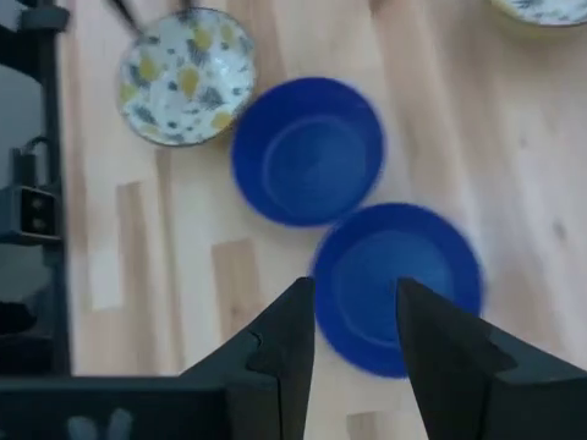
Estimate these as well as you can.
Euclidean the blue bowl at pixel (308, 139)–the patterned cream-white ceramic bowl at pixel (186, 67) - 0.131 m
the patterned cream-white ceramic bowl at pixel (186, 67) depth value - 0.357 m
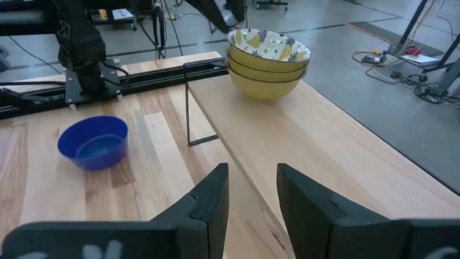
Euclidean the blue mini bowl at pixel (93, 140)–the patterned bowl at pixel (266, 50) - 0.383 m
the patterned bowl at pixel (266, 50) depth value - 0.378 m
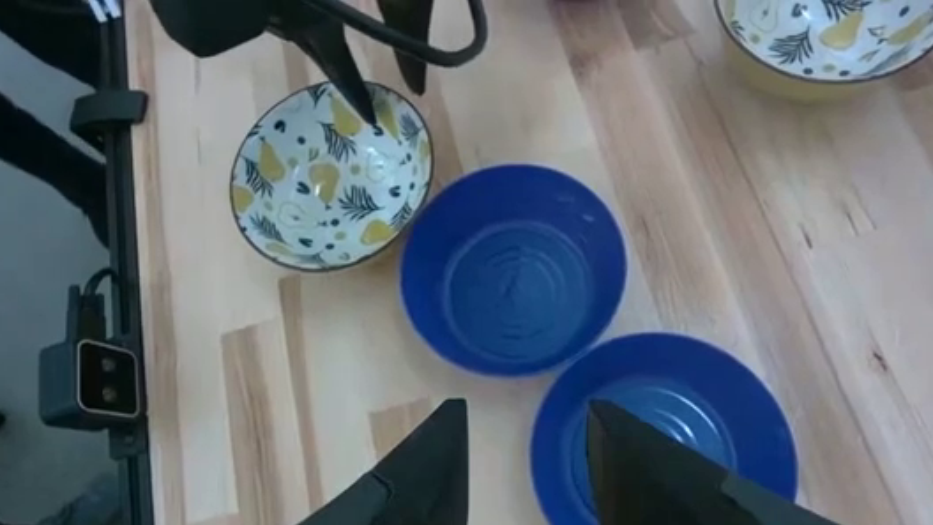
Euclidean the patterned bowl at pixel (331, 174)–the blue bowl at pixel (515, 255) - 0.131 m
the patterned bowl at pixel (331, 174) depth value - 0.369 m
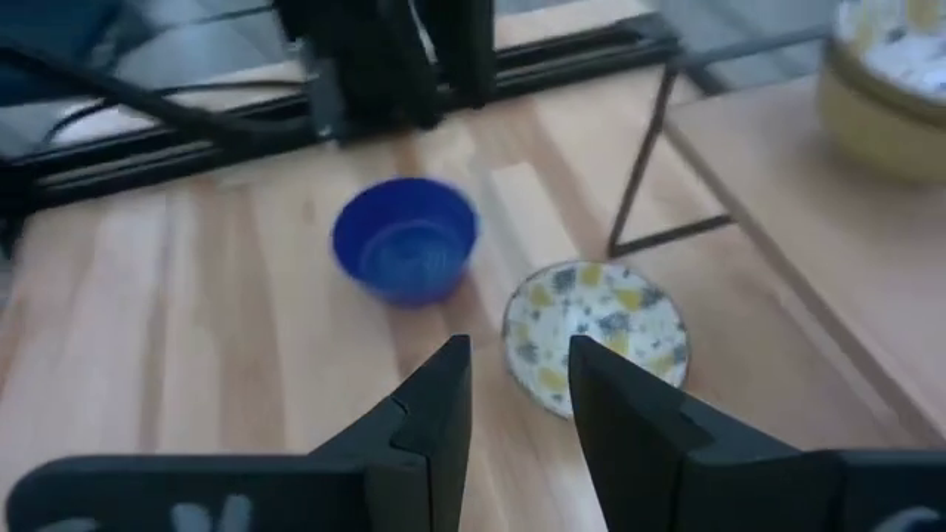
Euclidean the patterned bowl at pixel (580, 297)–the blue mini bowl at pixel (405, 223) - 0.174 m
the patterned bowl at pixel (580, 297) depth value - 0.358 m
